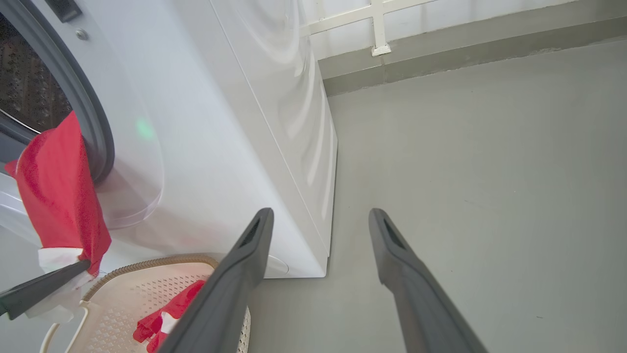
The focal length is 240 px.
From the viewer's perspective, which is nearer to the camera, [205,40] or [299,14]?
[205,40]

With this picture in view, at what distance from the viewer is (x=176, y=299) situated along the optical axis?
1.274ft

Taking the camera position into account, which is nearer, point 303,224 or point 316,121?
point 303,224

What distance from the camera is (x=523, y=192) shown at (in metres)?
0.44

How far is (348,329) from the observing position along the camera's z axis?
1.224ft

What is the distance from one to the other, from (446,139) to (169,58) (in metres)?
0.62

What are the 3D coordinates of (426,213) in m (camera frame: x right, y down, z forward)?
(0.224, 0.031, 0.473)

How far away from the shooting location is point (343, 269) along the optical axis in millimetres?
446

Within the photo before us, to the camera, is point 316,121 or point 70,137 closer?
point 70,137

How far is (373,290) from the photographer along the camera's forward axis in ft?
1.32

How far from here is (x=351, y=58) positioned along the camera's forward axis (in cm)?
96.5

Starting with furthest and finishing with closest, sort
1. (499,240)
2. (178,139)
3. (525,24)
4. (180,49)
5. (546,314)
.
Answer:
1. (525,24)
2. (499,240)
3. (546,314)
4. (178,139)
5. (180,49)

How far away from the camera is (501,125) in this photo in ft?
1.89

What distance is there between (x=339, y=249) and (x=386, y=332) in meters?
0.17

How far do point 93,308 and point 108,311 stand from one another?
2.7cm

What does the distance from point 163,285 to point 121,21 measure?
1.400ft

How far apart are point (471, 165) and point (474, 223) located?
0.518 feet

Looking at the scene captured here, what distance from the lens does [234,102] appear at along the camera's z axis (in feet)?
0.68

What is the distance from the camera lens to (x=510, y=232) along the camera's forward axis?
397mm

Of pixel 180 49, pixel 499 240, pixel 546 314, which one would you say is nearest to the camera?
pixel 180 49

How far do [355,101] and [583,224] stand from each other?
0.70m

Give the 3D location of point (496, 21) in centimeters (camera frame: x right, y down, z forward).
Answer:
(68.0, -65.3, 84.7)

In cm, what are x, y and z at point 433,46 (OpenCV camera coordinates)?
(43.2, -54.0, 84.2)
